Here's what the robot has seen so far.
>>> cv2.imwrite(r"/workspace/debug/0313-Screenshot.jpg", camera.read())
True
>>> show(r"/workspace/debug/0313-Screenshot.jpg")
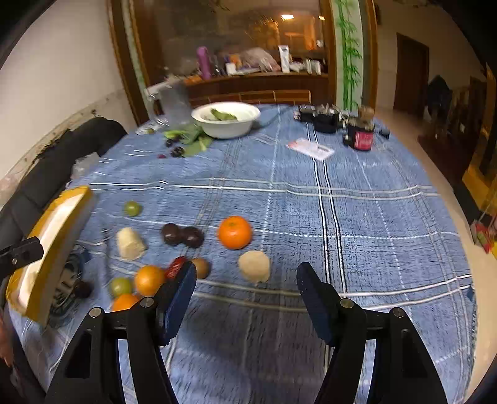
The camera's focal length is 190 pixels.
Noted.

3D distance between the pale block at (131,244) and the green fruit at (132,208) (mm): 91
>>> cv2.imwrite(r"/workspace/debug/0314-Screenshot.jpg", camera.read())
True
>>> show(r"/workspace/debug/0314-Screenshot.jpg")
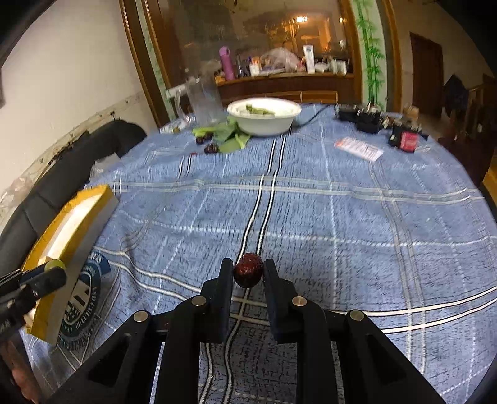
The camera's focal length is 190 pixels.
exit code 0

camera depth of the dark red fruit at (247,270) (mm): 111
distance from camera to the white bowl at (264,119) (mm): 311
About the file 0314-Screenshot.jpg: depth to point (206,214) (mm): 226
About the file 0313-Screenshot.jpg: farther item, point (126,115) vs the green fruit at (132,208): point (126,115)
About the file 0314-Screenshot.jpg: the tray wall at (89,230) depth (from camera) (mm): 221
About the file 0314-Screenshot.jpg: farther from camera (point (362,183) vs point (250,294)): point (362,183)
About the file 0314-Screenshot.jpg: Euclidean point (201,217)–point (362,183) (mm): 210
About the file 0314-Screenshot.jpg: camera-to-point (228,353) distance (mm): 111
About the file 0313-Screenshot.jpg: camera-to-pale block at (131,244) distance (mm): 188
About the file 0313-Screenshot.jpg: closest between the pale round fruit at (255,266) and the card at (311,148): pale round fruit
